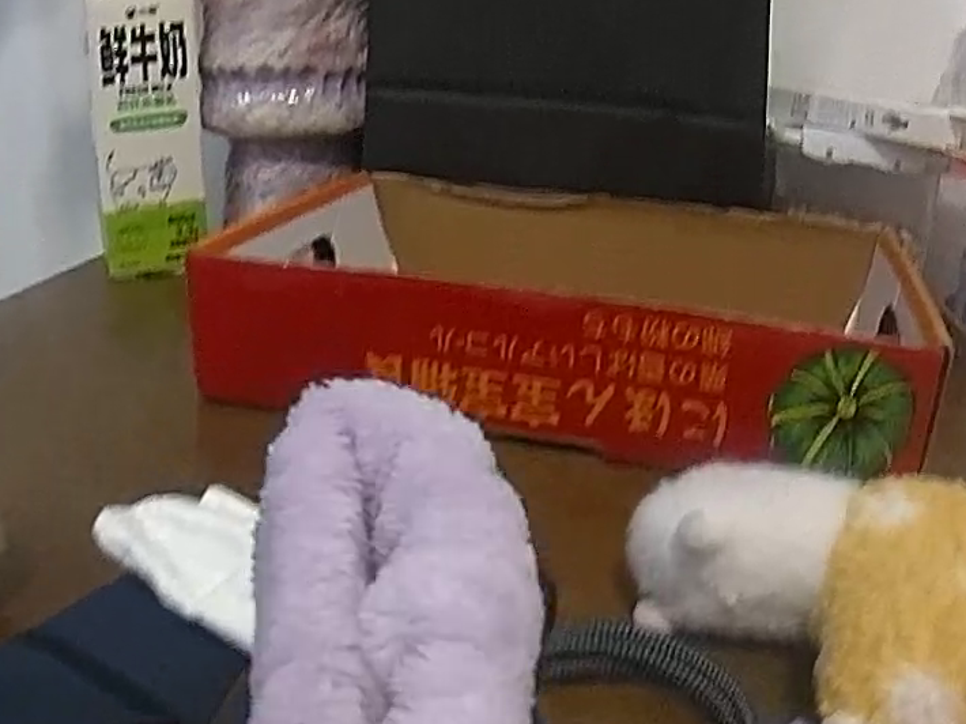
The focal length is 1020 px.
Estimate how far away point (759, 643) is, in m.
0.290
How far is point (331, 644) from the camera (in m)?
0.109
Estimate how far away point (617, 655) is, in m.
0.273
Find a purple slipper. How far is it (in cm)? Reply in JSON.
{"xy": [389, 686], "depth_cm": 10.6}
